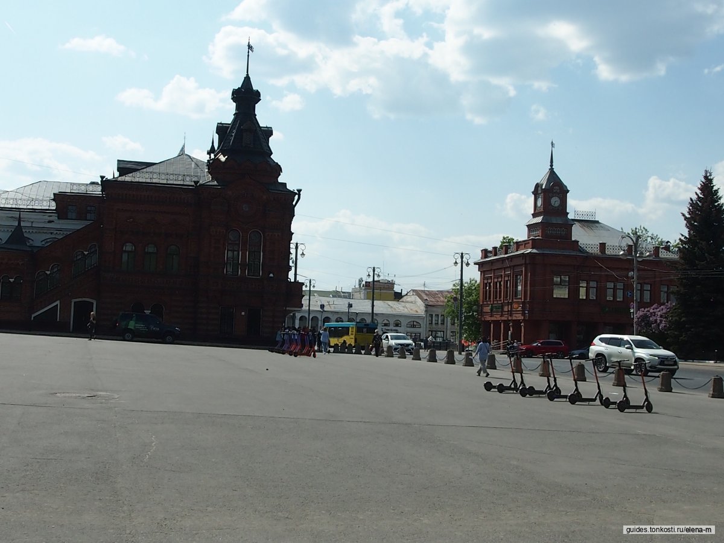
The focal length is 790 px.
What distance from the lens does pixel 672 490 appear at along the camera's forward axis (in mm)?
9422

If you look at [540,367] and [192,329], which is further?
[192,329]

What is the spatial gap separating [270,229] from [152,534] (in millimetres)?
56605

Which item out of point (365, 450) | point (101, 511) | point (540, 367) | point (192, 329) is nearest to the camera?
point (101, 511)

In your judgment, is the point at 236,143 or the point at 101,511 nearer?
the point at 101,511

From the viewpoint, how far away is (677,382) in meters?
28.7

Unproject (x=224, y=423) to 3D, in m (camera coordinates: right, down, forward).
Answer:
(-2.22, 2.45, 12.77)

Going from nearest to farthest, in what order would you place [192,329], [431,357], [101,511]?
[101,511]
[431,357]
[192,329]

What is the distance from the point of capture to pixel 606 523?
7676 millimetres

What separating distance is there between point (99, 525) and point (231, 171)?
5728cm

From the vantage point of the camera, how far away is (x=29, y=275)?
61906 mm

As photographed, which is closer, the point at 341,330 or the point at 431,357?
the point at 431,357

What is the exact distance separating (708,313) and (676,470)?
179 ft

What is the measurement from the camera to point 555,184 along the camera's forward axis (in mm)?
79188

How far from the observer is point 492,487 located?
9.06 metres

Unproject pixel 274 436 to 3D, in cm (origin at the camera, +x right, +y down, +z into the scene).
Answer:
(-130, 246, 1184)

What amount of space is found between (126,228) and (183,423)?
2040 inches

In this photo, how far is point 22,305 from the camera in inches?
2381

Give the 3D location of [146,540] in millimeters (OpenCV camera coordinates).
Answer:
(-1747, 2177, 6430)

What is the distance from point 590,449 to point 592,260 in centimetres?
7007

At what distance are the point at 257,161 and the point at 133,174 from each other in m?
10.2

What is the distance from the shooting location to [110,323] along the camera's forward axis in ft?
197

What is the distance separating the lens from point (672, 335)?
204 feet
